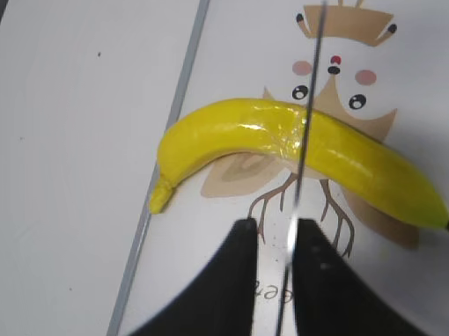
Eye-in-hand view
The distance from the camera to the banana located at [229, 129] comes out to 26 cm.
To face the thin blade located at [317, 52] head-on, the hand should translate 3 cm to the right and 2 cm up.
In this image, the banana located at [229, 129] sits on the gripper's left.
